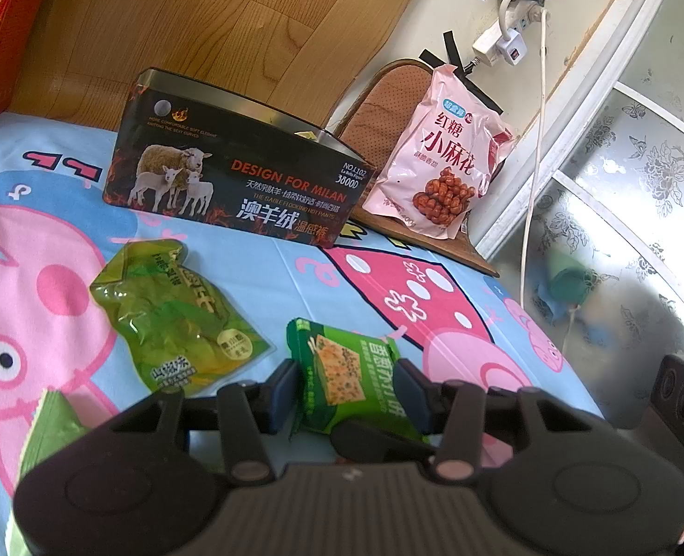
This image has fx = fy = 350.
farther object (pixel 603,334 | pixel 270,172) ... pixel 603,334
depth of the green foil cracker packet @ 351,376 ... 15.5 cm
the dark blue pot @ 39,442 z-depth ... dark blue pot not visible
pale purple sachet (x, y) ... not in frame
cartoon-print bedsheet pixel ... 297,265
